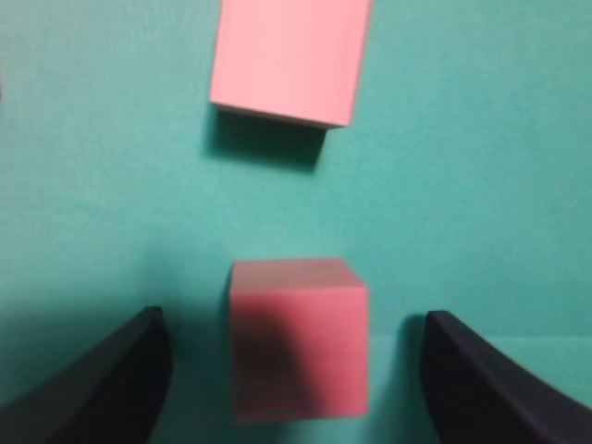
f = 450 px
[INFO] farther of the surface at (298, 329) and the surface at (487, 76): The surface at (487, 76)
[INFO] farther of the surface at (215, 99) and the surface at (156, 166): The surface at (156, 166)
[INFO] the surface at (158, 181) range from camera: 12.3 cm
